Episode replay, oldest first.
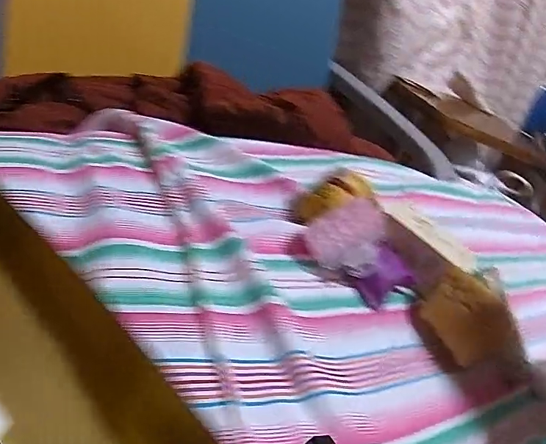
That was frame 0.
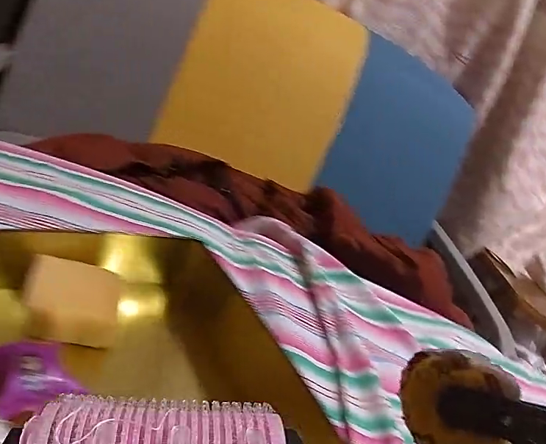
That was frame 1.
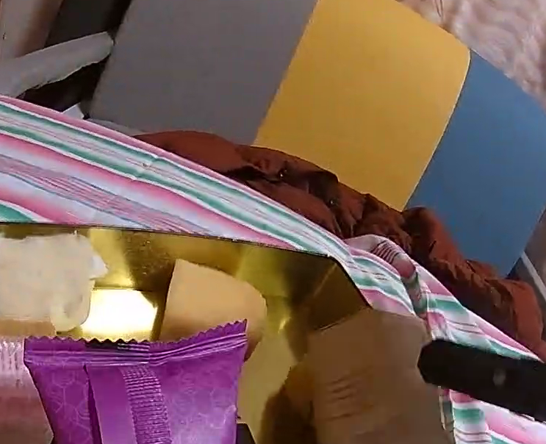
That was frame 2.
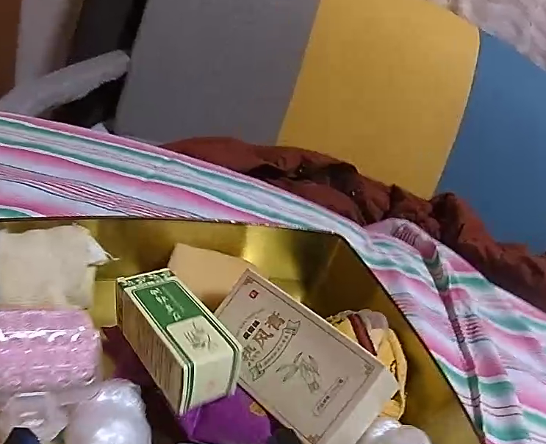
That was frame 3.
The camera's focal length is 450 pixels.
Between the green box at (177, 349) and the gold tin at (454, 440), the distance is 18 cm.
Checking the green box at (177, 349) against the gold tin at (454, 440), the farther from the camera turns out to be the gold tin.
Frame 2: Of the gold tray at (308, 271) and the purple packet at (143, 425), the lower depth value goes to the purple packet.
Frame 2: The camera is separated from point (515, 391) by 13 cm.
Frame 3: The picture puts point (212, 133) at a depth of 102 cm.
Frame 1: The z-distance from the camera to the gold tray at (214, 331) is 34 cm.
